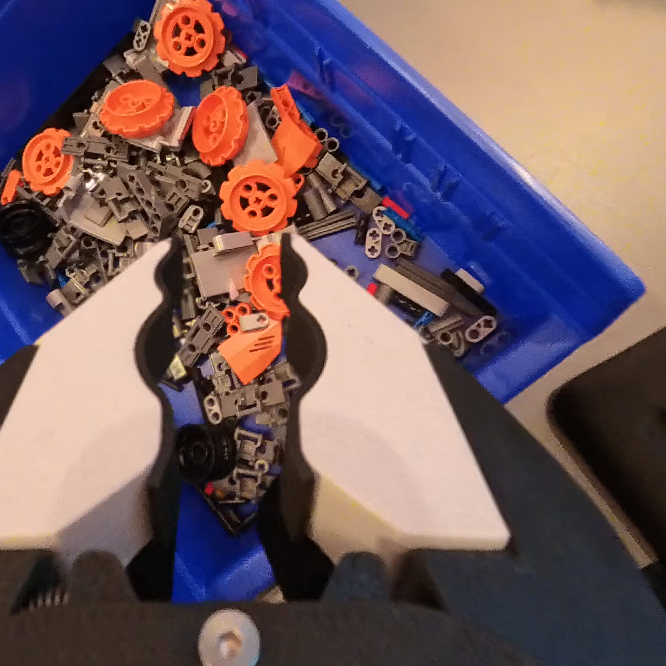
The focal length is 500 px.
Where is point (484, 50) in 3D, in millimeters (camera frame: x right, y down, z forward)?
(73, -146, 268)

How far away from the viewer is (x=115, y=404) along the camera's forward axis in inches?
3.01

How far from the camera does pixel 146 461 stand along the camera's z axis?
6.9 cm

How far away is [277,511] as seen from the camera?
0.25m

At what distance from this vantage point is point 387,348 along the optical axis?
9.7cm

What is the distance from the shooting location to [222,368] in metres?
0.28

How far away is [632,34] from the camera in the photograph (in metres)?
0.26

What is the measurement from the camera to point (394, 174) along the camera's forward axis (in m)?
0.23

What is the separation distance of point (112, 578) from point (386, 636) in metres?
0.03

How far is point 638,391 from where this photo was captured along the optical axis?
0.808 ft

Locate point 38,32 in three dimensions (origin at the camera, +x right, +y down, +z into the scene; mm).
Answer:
(-156, -159, 229)

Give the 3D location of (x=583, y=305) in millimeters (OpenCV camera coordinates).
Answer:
(83, -11, 196)

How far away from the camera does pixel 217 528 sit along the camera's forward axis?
0.873 feet

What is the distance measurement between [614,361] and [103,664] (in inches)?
10.01
